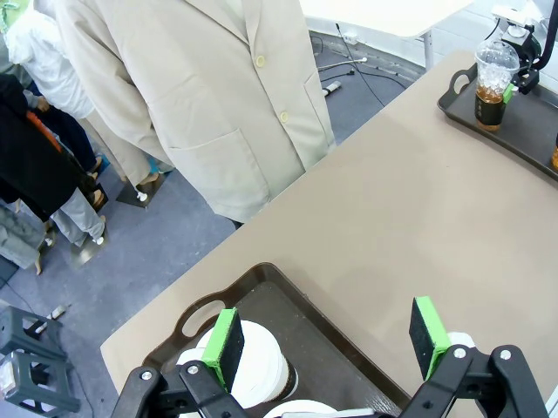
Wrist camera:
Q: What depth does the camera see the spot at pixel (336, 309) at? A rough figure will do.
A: 18 in.
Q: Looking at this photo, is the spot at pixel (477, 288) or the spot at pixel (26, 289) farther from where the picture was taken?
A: The spot at pixel (26, 289).
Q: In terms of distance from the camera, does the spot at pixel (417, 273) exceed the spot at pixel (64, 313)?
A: No.
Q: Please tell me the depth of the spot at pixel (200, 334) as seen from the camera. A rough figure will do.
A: 18 in.
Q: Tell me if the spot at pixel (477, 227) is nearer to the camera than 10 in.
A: No.
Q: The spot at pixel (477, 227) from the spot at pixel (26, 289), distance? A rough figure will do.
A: 110 in.
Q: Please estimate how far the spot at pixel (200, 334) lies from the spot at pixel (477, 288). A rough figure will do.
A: 17 in.
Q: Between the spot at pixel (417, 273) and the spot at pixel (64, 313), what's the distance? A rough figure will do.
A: 82 in.
